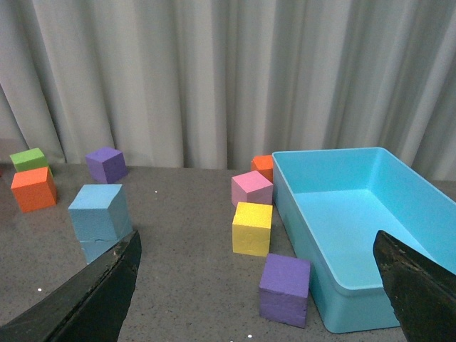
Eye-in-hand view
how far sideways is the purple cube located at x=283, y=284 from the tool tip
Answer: 59 mm right
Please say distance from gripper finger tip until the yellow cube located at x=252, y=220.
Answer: approximately 347 mm
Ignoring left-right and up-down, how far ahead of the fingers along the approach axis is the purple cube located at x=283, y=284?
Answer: approximately 156 mm
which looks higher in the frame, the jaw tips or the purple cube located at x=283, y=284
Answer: the jaw tips
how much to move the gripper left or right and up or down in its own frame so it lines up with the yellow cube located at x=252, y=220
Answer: 29 mm right, 214 mm down
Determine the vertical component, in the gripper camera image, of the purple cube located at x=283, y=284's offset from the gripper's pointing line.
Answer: 219 mm down
